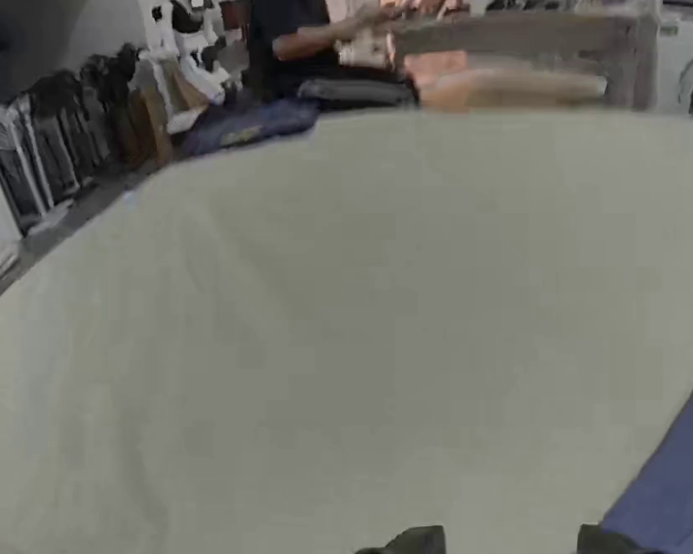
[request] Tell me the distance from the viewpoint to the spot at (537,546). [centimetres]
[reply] 19.0
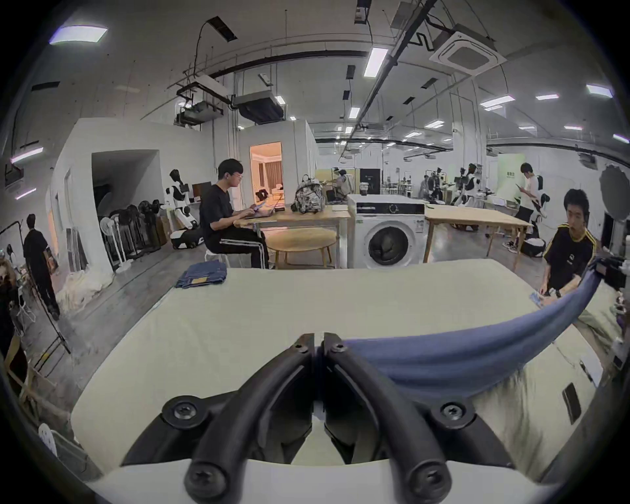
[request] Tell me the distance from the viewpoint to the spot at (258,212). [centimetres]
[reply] 162.8
